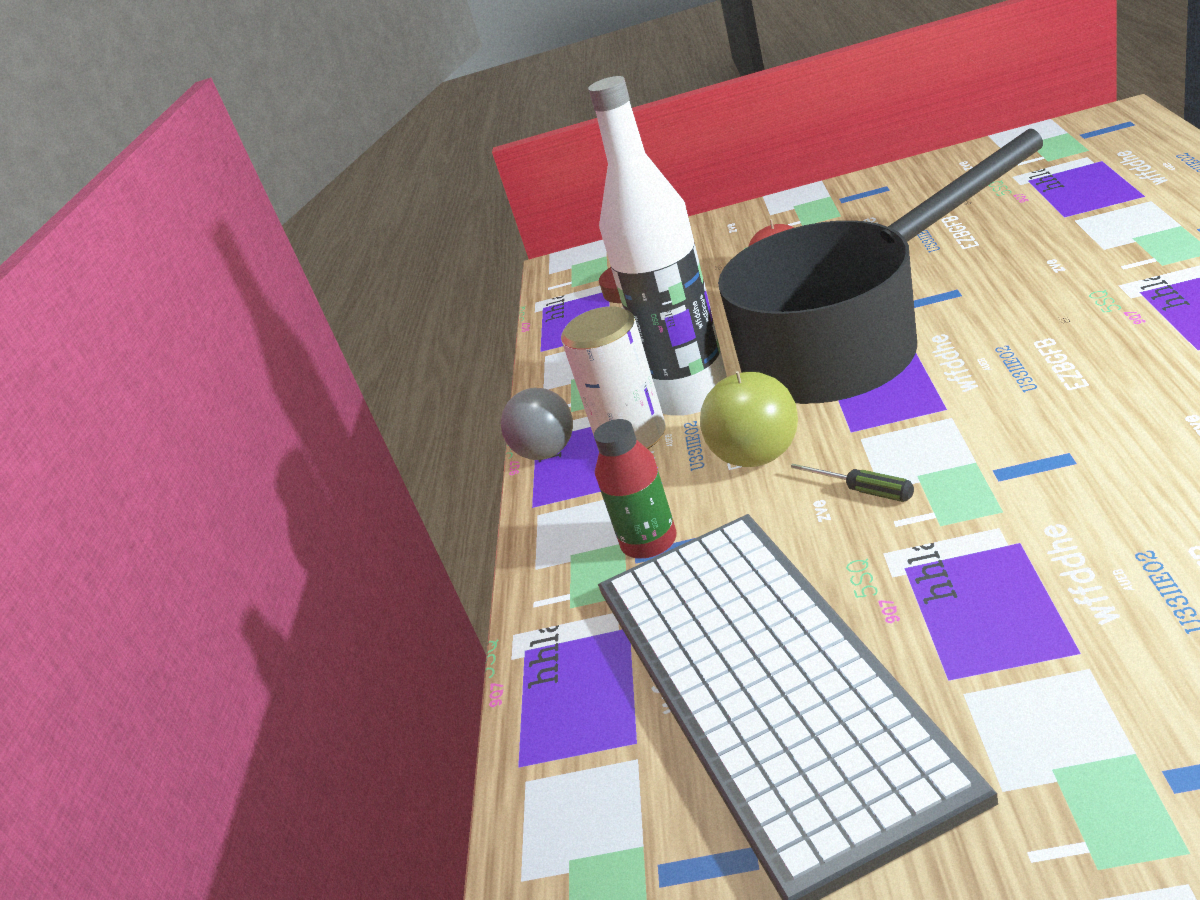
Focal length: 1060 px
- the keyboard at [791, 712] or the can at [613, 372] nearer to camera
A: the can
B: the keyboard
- B
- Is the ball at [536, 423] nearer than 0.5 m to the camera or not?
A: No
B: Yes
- A
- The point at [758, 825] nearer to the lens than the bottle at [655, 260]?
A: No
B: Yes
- B
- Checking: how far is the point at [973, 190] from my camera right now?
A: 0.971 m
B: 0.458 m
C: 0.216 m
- A
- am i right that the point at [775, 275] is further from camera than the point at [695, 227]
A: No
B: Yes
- A
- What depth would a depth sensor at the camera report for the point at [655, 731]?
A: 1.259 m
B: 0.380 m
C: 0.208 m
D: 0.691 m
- D
